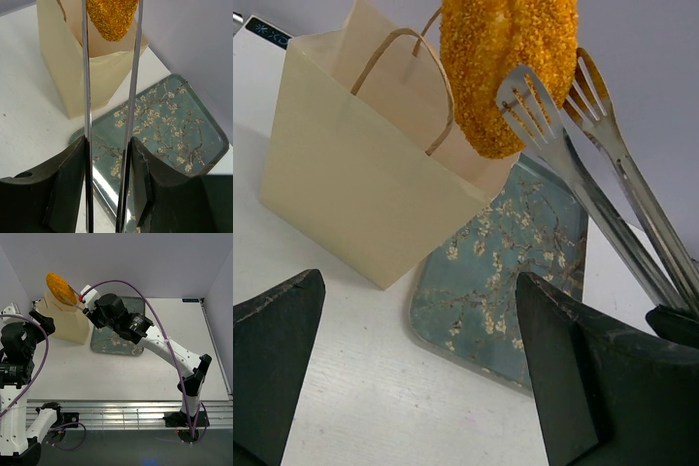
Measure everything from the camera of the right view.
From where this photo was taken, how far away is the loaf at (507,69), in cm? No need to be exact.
26
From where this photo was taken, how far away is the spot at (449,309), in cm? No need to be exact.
57
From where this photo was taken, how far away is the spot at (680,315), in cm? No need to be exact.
25
